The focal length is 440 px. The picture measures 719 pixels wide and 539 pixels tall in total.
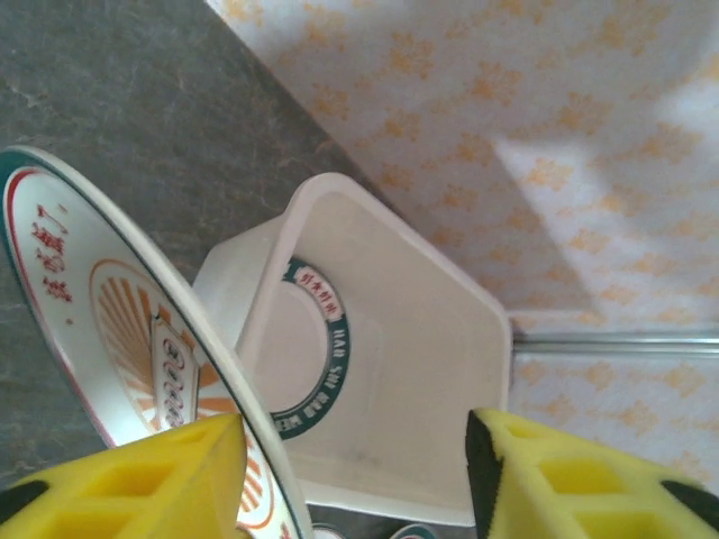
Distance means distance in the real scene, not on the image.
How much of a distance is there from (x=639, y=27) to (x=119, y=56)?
46.1 centimetres

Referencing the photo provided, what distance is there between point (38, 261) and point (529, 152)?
19.60 inches

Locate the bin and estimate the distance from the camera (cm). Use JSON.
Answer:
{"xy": [438, 326], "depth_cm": 54.3}

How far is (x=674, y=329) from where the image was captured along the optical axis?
72.6cm

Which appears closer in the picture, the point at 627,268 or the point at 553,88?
the point at 553,88

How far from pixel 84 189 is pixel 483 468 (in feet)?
0.333

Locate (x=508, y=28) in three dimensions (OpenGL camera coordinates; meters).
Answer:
(0.143, 0.224, -0.406)

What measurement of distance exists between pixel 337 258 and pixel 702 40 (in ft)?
1.193

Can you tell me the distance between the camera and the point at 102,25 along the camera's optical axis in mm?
397

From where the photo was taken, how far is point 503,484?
0.074 m

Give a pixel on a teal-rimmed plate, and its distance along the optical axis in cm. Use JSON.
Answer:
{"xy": [294, 348], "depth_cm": 47.6}

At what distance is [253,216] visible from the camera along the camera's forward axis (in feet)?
1.609

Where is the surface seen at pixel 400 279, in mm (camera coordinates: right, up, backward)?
(47, -9, -449)

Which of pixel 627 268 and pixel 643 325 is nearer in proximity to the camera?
pixel 627 268

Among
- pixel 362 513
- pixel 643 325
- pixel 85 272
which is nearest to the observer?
pixel 85 272

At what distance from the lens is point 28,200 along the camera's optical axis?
0.138 metres

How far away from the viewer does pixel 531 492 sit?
6.1 centimetres

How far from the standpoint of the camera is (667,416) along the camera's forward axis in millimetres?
695

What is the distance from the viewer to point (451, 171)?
22.95 inches
